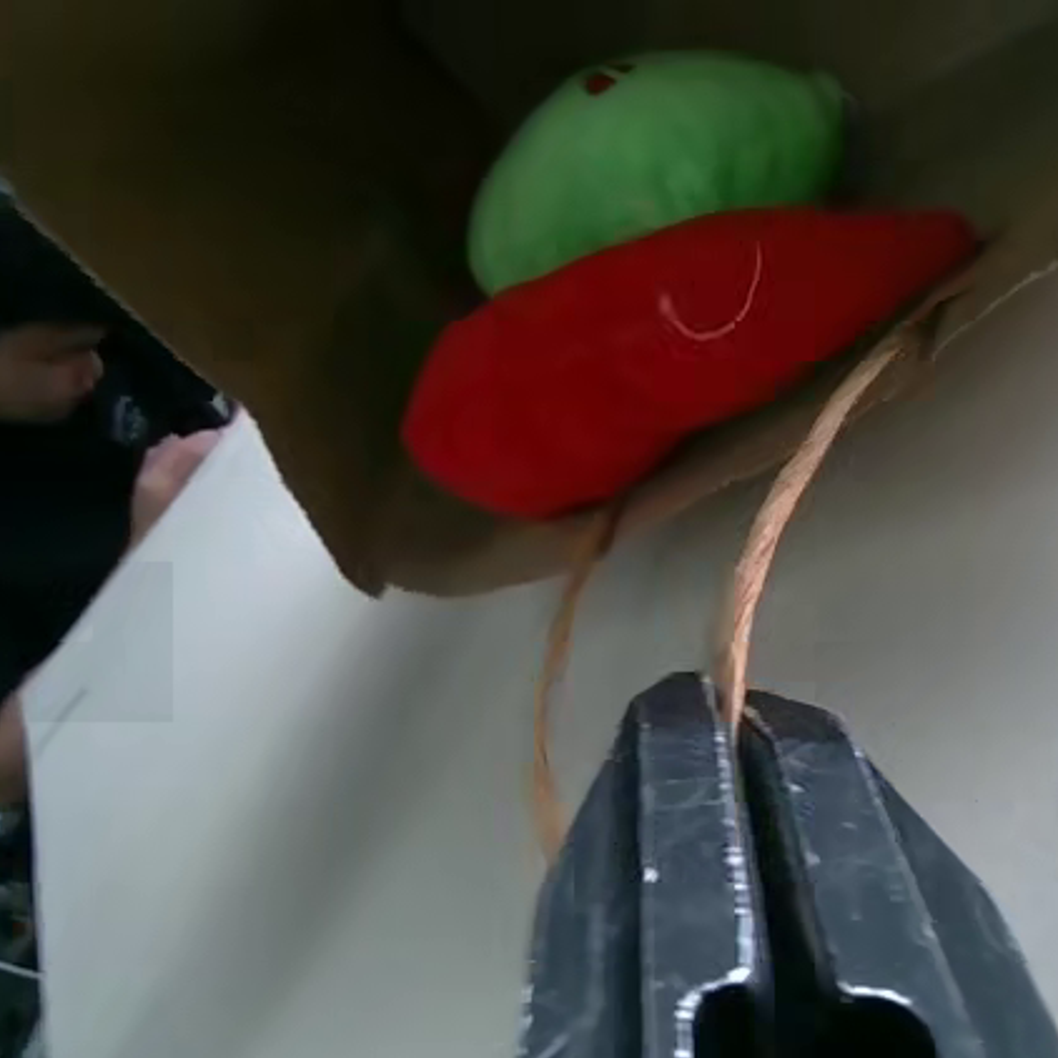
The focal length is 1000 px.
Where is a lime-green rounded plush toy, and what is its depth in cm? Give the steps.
Position in the image: (645, 144)
Endpoints: (478, 198), (840, 96)
Size in the image = sqrt((840 - 478)**2 + (198 - 96)**2) = 376 px
True size ~ 7.3 cm
Distance = focal length * true size / size in the image = 1000 * 7.3 / 376 = 19.4 cm
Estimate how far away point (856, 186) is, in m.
0.188
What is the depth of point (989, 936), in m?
0.062
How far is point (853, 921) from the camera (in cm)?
6.0
